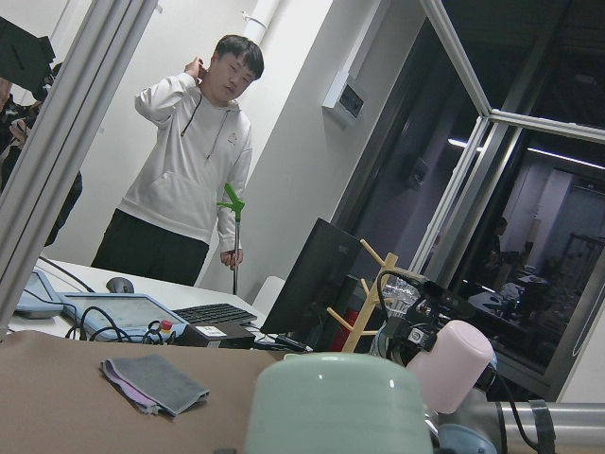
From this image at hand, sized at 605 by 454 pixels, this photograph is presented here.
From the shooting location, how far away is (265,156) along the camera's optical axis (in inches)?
94.54

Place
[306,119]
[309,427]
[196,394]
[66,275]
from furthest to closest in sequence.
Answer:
[306,119], [66,275], [196,394], [309,427]

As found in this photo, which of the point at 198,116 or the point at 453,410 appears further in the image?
the point at 198,116

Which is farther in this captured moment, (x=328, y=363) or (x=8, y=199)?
(x=8, y=199)

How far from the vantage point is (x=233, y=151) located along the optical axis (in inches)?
70.32

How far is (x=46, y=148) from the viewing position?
1.805ft

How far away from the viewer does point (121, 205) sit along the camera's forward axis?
5.386ft

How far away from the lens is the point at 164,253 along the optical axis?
1.708 meters

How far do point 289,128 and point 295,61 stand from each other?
36.5cm

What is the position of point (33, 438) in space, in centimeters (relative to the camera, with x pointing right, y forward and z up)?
(-27.3, 44.3, -21.2)

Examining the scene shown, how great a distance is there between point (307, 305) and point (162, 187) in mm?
782

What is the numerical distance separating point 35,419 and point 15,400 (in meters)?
0.038

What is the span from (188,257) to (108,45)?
4.216 ft

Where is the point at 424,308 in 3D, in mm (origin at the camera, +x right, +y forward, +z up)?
(170, 612, -110)

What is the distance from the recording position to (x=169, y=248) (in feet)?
5.622

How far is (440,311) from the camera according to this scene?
616 millimetres

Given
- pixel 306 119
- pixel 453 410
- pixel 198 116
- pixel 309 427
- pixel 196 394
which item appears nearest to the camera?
pixel 309 427

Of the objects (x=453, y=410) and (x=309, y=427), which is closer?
(x=309, y=427)

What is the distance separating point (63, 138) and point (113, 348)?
34.4 cm

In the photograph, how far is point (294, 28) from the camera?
2494mm

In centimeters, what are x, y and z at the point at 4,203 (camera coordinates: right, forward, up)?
(-37.1, 54.4, 3.2)

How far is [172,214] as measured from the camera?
5.510 ft

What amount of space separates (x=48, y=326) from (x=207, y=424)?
0.487m
